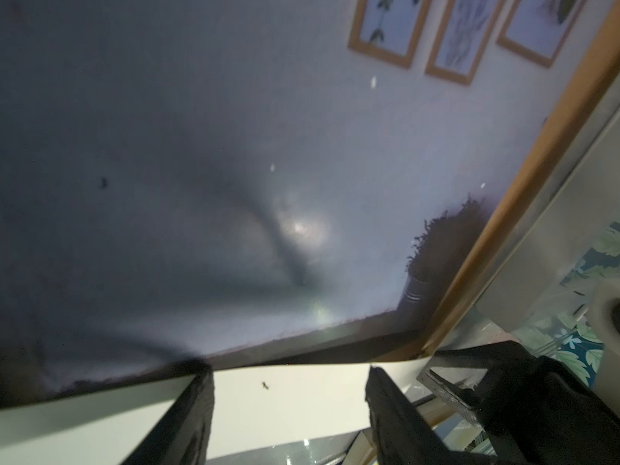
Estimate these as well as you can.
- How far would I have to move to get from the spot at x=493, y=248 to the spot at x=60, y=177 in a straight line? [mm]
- Roughly 189 millimetres.
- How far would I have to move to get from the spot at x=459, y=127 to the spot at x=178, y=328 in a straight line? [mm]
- Roughly 107 millimetres.
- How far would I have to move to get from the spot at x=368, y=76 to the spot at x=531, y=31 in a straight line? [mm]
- Roughly 60 millimetres.
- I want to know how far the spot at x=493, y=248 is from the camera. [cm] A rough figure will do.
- Roughly 16 centimetres.
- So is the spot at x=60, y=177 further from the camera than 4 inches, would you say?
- No.
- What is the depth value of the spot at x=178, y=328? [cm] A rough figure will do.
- Roughly 7 centimetres.
